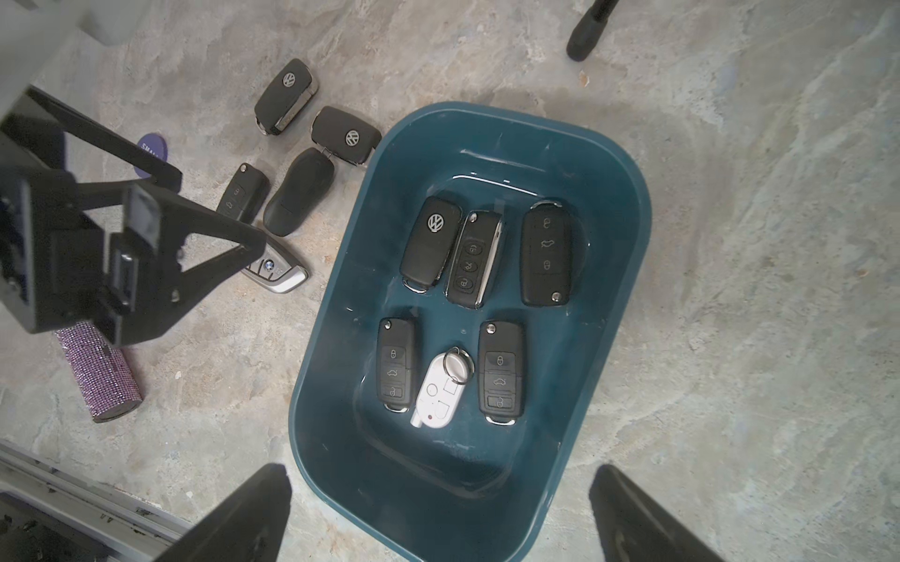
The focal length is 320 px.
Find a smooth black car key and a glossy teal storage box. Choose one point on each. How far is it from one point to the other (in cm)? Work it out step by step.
Smooth black car key: at (395, 354), depth: about 24.2 cm
Glossy teal storage box: at (448, 492), depth: about 23.6 cm
Offset in the image plane: about 10.4 cm
Depth offset = 24.2 - 23.6 = 0.6 cm
Total distance = sqrt(offset in the image plane^2 + depth offset^2) = sqrt(10.4^2 + 0.6^2) = 10.4 cm
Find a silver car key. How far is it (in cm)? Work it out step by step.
Pixel: (279, 272)
Edges: (265, 287), (290, 252)
Size in the image = sqrt((290 - 265)^2 + (287 - 252)^2) = 43 px
True size: about 3.8 cm
Depth = focal length * true size / size in the image = 320 * 3.8 / 43 = 28.3 cm
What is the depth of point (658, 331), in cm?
21.3
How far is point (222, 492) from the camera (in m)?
0.305
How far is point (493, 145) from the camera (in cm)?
21.1
